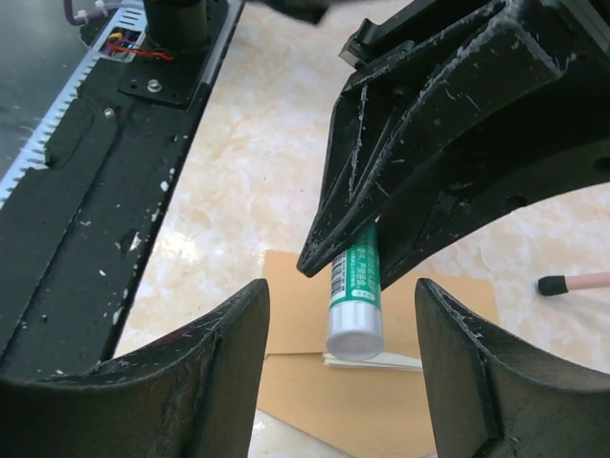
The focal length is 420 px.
Q: Depth to the glue stick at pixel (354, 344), please.
A: It's about 13.9 centimeters away.
Q: By how much, and which way, is the glue stick off to the side of the gripper?
A: It comes to 0.4 centimeters to the right.
